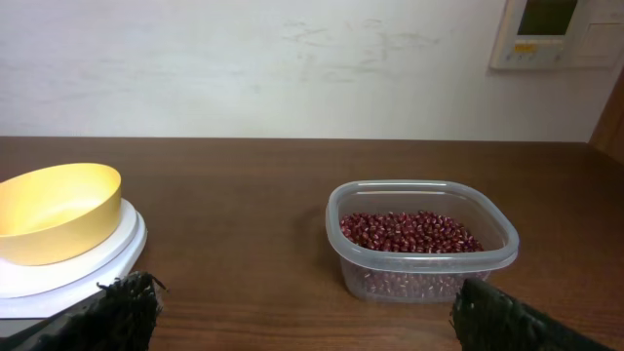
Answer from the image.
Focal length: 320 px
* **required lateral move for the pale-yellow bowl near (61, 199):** left
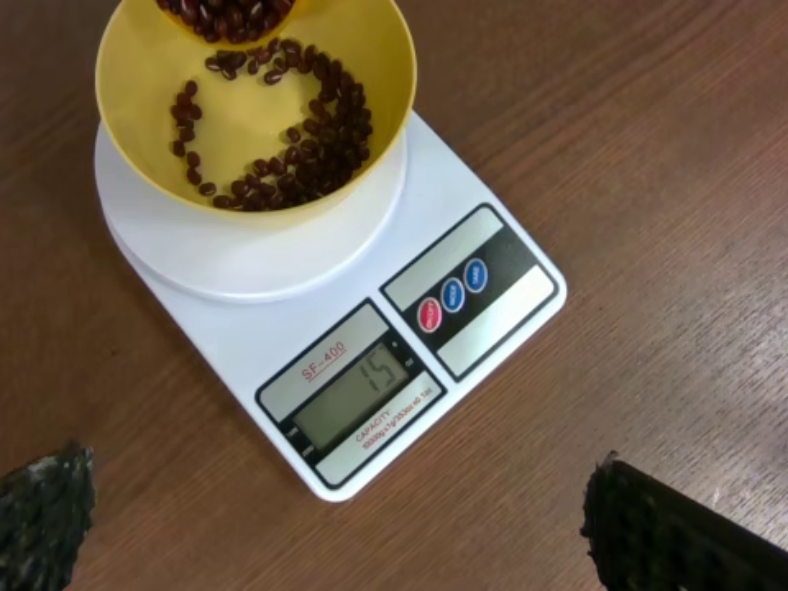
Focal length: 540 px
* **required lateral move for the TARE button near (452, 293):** right
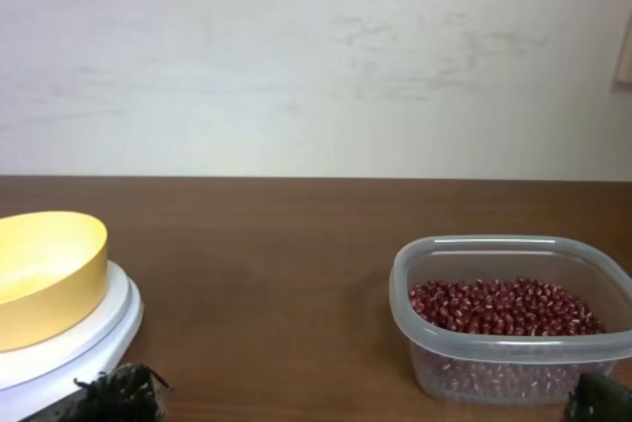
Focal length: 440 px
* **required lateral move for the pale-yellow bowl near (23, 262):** left
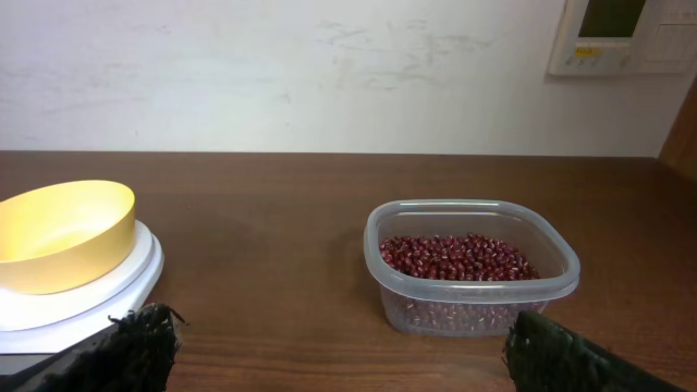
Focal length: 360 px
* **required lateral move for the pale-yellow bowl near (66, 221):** left
